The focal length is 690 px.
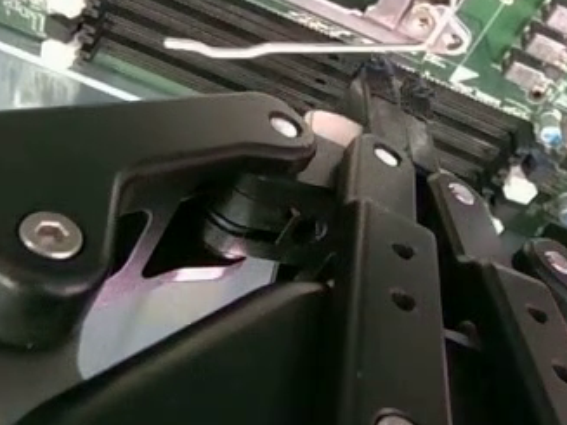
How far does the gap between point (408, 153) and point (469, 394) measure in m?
0.057

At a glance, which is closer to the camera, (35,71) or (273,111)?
(273,111)

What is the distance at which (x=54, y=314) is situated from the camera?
0.071 metres

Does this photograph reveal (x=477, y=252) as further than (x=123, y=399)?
Yes

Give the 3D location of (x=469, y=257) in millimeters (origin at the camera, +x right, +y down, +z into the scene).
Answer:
(28, 7, 105)

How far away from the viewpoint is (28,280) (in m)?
0.068

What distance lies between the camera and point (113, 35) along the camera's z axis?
0.214 metres

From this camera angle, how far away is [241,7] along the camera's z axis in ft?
0.657

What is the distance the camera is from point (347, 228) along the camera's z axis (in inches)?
3.74

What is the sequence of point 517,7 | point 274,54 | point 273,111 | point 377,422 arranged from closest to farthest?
point 377,422 → point 273,111 → point 517,7 → point 274,54

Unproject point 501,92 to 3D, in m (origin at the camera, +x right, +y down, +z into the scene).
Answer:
(0.067, -0.037, 0.206)

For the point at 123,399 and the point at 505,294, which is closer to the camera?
the point at 123,399

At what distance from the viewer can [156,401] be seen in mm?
66

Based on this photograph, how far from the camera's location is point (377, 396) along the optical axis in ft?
0.220

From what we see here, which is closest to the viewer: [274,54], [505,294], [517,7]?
[505,294]

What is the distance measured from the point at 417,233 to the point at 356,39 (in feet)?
0.388

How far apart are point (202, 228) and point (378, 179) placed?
2.9cm

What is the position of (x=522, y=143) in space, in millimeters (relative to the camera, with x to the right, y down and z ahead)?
(73, -21, 206)

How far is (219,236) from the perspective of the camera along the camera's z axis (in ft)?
0.361

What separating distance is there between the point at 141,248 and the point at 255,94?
3.4 centimetres

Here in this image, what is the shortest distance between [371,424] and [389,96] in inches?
3.74

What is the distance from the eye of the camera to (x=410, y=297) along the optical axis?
3.29 inches
